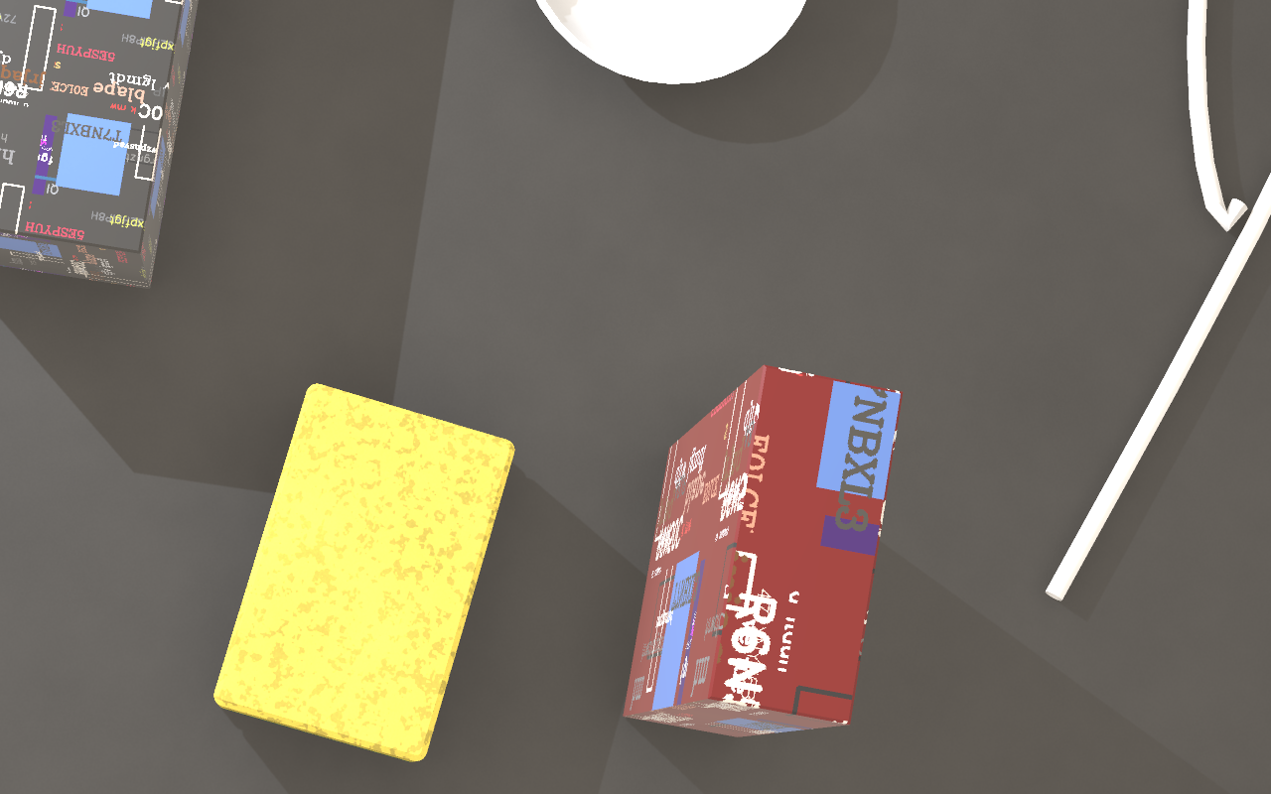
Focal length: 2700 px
Operator: Determine whether the sponge at (364, 574) is wider than 3 cm.
Robot: yes
Operator: In this picture, how far from the camera is the box at (766, 558), in centimetres? No need to be exact. Use a full sentence.
Robot: The box at (766, 558) sits 75 cm from the camera.
Operator: How far back from the lens is the sponge at (364, 574), in centimetres? No need to be exact. Use a full sentence.
Robot: The sponge at (364, 574) has a depth from the camera of 89 cm.
Operator: How far do you reckon the sponge at (364, 574) is from the box at (766, 558), in centimetres? No need to be exact. Use a full sentence.
Robot: The distance from the sponge at (364, 574) to the box at (766, 558) is 19 cm.
Operator: I'd like the real length of the sponge at (364, 574), please. I need it in centimetres. No need to be exact. Use a full sentence.
Robot: Based on the photo, the length of the sponge at (364, 574) is estimated at 11 cm.
